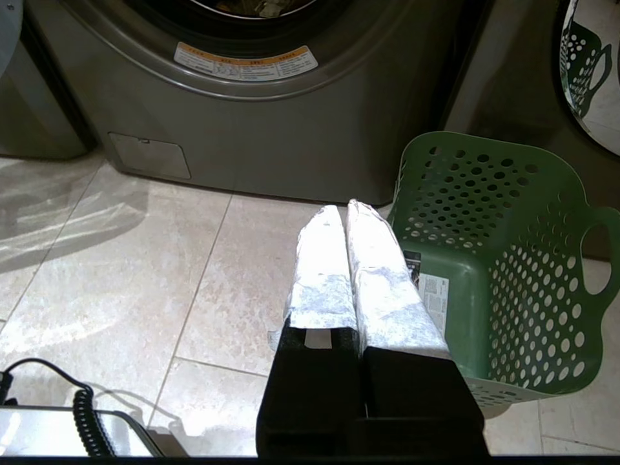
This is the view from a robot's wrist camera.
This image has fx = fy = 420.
- d_depth(the point at (188, 213), the point at (283, 136)) (cm): 16
- the point at (611, 67) depth (cm): 55
- camera proximity the point at (312, 42) vs the point at (350, 188): point at (312, 42)
